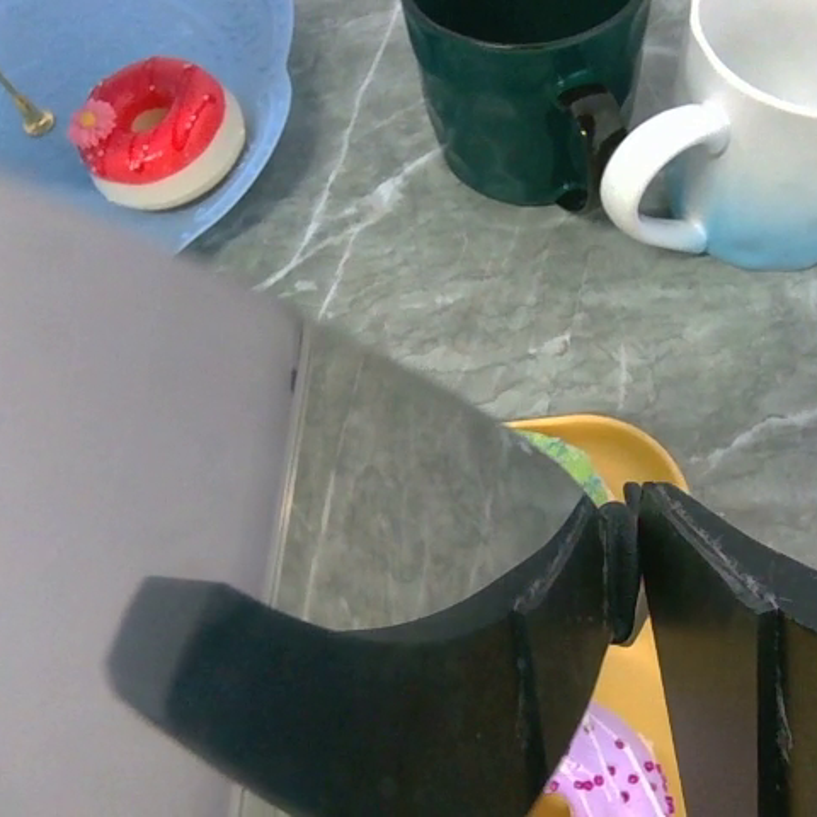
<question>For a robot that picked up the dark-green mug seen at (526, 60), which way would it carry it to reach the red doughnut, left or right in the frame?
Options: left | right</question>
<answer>left</answer>
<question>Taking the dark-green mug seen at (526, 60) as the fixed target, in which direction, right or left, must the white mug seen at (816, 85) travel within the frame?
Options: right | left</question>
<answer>left</answer>
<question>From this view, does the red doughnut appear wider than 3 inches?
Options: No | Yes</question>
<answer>No</answer>
